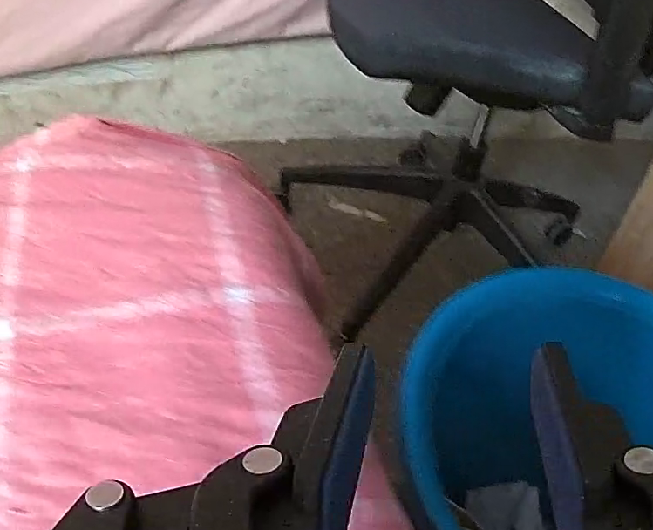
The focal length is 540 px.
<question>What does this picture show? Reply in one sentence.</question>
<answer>A black gripper is held over a blue bin beside a surface covered in pink checked fabric, with a black wheeled chair on the floor behind.</answer>
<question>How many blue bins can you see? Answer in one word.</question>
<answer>One</answer>
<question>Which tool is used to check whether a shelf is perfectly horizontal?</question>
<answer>A spirit level</answer>
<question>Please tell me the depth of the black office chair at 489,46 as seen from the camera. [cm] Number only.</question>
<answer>53.7</answer>
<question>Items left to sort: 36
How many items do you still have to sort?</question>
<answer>36 items</answer>
